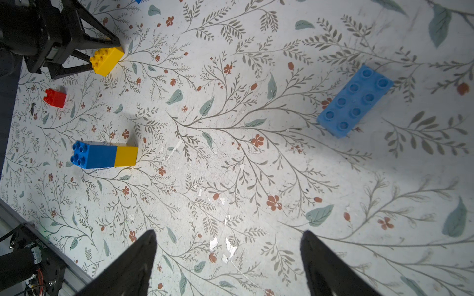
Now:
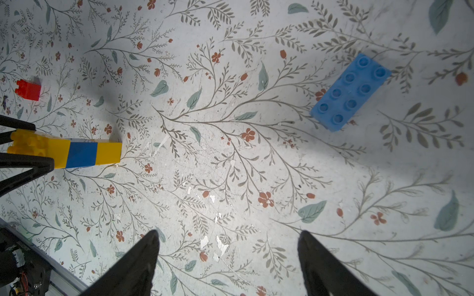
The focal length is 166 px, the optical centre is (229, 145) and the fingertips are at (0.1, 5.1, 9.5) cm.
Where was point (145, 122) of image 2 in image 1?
[160, 127]
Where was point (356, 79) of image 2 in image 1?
[360, 89]
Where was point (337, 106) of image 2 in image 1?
[342, 113]
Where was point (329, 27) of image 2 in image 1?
[334, 41]
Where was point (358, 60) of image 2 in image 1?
[361, 71]
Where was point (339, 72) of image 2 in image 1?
[344, 82]
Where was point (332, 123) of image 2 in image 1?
[338, 129]
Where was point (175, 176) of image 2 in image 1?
[187, 179]
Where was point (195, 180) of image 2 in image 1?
[206, 183]
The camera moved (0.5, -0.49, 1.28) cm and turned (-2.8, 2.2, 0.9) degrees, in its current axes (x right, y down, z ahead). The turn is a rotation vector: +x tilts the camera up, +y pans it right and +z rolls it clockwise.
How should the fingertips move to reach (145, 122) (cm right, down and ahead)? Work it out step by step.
Same point in image 1: (160, 127)
Lens distortion: small
Corrected for the turn = (160, 127) rotated by (2.8, -2.2, -0.9) degrees = (152, 120)
Shift in x = 152 - 145 = 7 px, too small to triangulate
Depth by eye ≈ 25.9 cm
Right of the camera ≈ -13.1 cm
Down from the camera ≈ -3.3 cm
Offset = (right, down, depth) - fingertips = (-13.1, -3.3, 25.9) - (0.1, 5.1, 9.5) = (-13.2, -8.4, 16.4) cm
If I closed now, would that point be between the fingertips? no
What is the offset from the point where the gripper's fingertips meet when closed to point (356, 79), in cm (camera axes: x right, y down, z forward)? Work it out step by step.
Same point in image 1: (360, 89)
Lens distortion: small
Corrected for the turn = (360, 89) rotated by (2.8, -2.2, -0.9) degrees = (351, 80)
Shift in x = 351 - 356 = -5 px, too small to triangulate
Depth by eye ≈ 15.6 cm
Right of the camera ≈ 11.9 cm
Down from the camera ≈ -5.7 cm
Offset = (right, down, depth) - fingertips = (11.9, -5.7, 15.6) - (0.1, 5.1, 9.5) = (11.8, -10.8, 6.1) cm
If I closed now, would that point be between the fingertips? no
